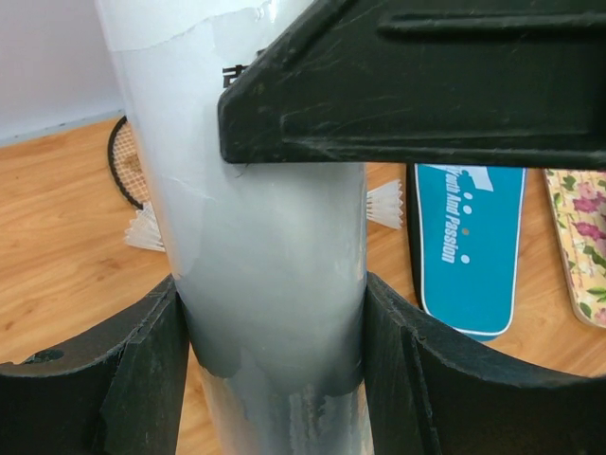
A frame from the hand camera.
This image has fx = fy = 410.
The range from the camera to pixel (x=483, y=238) is 52.4 cm.
Looking at pixel (x=157, y=429) and pixel (x=482, y=427), what sits nearer the lens is pixel (x=482, y=427).
In camera coordinates, pixel (x=37, y=329) has a depth of 39.8 cm.
